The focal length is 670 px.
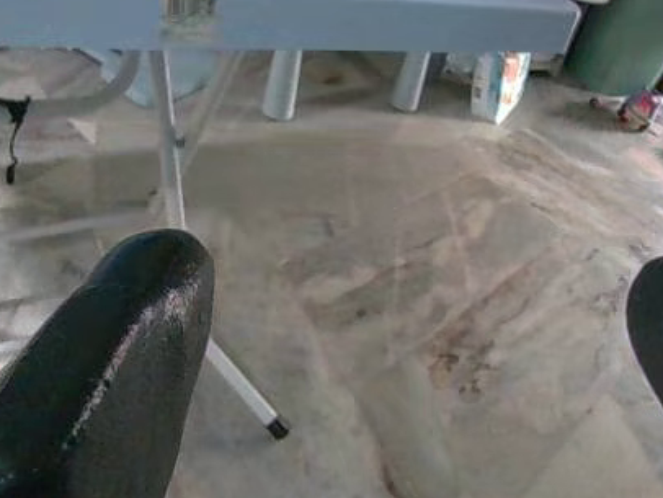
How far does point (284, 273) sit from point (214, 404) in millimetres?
324

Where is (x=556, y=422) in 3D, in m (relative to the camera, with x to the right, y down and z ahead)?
(0.398, 0.306, 1.157)

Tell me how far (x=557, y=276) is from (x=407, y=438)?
2.044ft

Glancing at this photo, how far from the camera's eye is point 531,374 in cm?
123.0

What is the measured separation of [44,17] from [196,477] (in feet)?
2.397

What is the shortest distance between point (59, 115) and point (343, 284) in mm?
618

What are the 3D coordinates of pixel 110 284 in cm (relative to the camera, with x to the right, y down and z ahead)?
(-2.6, 0.4, 8.3)

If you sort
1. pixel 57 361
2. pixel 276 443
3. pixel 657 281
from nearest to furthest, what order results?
1. pixel 57 361
2. pixel 657 281
3. pixel 276 443

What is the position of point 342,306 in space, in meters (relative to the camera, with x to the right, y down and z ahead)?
(0.023, 0.105, 1.247)

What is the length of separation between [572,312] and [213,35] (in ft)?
3.905

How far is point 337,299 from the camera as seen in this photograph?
1.259 m

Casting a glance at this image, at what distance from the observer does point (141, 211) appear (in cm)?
128.3

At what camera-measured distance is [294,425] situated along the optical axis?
1.031 metres

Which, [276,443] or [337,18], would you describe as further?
[276,443]

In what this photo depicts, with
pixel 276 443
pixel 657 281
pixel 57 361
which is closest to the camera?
pixel 57 361

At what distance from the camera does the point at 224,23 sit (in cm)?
39.6

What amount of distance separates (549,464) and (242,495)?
50.4 cm

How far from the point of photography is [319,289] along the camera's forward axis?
1.267 meters

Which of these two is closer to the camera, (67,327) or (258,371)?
(67,327)

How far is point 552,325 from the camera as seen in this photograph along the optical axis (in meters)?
1.349

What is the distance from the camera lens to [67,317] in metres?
0.076

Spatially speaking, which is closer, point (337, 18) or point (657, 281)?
point (657, 281)

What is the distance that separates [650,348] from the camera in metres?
0.096
